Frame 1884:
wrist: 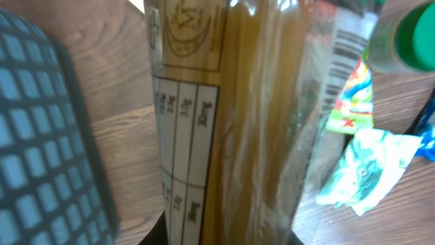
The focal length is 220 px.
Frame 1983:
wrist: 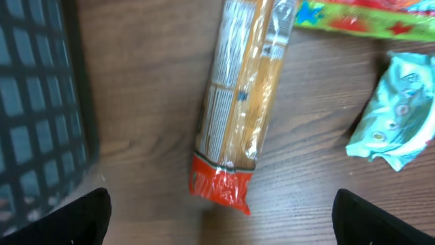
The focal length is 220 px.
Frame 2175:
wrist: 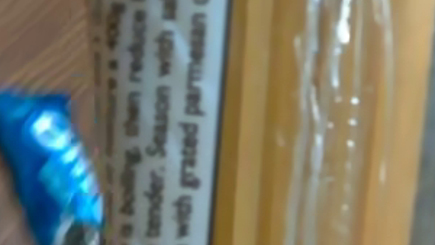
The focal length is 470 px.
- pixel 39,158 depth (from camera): 32.4 centimetres.
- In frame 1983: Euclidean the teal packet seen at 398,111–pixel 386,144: 3.5 centimetres.
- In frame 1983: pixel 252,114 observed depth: 22.3 centimetres.
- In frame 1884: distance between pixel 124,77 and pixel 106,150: 11.1 centimetres.
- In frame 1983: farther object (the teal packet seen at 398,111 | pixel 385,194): Pixel 385,194.
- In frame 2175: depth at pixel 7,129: 33.5 centimetres.
